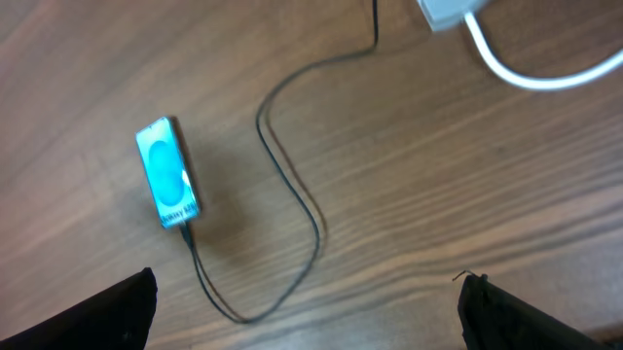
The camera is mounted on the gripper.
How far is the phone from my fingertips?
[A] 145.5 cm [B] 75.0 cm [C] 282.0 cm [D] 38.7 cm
D
